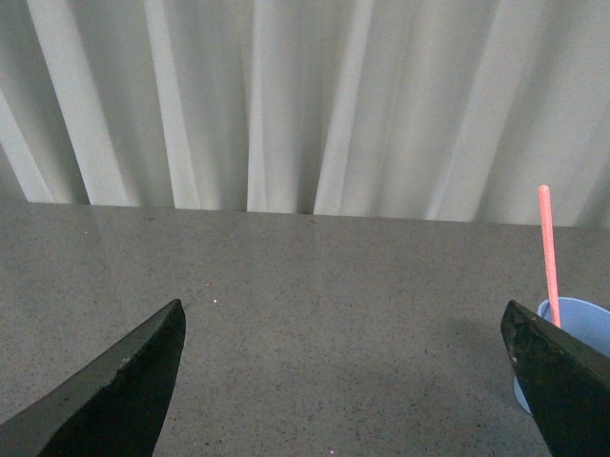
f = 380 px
end effector line-up move for the blue cup at pixel (585, 321): 25.2cm to the right, 17.5cm down
the blue cup at pixel (585, 321) approach depth from the jaw tips: 18.4cm
